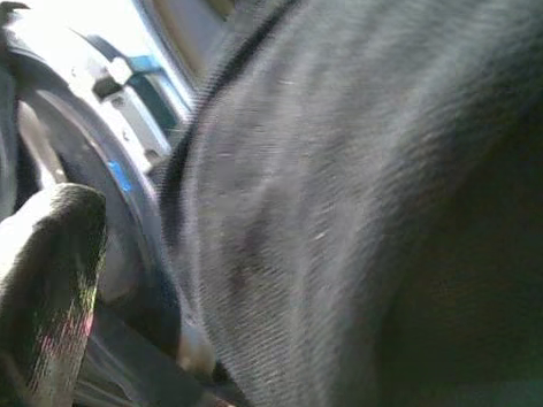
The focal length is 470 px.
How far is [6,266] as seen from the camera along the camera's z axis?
2.44 inches

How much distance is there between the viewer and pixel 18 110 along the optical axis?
40.9cm

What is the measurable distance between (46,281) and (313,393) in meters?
0.042

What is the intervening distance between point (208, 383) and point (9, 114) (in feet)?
0.983

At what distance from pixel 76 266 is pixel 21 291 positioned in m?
0.016

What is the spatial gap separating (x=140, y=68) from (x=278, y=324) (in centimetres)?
33.4

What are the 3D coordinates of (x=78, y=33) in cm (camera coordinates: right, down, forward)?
(-17.1, -15.1, 40.3)

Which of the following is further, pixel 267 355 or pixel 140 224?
pixel 140 224

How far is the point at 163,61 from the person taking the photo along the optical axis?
362 mm

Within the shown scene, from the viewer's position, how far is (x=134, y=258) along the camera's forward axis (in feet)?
1.234

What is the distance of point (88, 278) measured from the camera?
0.080 meters

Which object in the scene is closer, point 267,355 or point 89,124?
point 267,355

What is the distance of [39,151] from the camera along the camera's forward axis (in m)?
0.391

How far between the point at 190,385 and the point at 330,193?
373 millimetres

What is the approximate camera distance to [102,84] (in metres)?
0.374

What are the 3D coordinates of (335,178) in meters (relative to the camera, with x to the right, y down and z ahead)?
(0.009, -0.003, 0.067)

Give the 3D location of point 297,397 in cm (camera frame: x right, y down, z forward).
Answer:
(0.4, 3.0, 7.3)

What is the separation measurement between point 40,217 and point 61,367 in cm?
2.4

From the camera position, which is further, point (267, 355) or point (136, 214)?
point (136, 214)

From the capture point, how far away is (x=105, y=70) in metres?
0.378

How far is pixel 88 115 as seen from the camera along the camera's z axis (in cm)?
38.0
